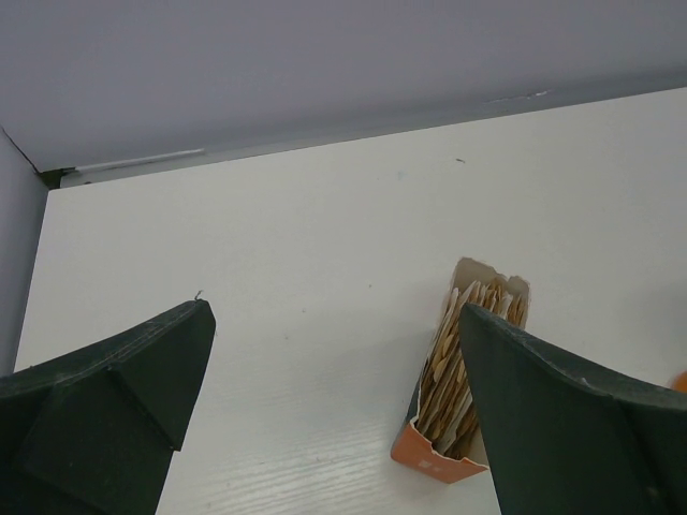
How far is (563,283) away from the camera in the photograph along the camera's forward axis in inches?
17.99

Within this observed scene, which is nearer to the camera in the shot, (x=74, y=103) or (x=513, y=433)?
(x=513, y=433)

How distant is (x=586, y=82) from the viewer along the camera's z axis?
632 mm

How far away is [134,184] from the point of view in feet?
1.77

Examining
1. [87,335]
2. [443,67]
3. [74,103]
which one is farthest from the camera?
[443,67]

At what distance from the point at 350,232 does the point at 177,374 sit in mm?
384

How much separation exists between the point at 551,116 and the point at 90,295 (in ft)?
2.11

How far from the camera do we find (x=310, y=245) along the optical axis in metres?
0.48

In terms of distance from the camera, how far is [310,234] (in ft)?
1.62

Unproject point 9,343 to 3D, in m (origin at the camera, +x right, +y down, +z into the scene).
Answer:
(-0.354, 0.086, 0.434)

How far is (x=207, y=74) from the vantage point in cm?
50.1

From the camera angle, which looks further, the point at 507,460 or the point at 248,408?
the point at 248,408

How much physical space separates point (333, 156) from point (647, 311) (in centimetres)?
40.8

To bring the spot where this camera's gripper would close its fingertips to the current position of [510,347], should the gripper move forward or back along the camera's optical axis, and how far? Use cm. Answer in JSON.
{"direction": "back", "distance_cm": 4.8}

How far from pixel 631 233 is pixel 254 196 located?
1.497 ft

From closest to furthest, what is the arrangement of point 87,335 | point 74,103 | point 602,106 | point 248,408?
point 248,408 → point 87,335 → point 74,103 → point 602,106

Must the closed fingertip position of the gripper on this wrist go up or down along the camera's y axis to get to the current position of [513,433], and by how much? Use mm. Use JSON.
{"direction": "down", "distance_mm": 25}

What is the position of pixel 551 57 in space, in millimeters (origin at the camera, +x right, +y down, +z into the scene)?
(284, -286, 582)

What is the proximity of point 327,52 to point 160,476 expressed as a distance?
1.663 feet

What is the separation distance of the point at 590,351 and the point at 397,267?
211 millimetres

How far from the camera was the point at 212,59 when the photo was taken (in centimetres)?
48.5

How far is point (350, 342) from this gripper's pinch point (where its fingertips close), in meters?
0.28

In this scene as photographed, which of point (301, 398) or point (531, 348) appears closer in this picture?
point (531, 348)

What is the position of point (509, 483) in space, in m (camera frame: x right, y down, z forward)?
(0.040, 0.055, 0.103)

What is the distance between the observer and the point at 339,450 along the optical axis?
0.37 meters

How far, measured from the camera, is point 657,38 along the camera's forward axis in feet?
1.95

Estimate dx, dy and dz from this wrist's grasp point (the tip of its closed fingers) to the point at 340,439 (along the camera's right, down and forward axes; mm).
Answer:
(-2, 142, 222)
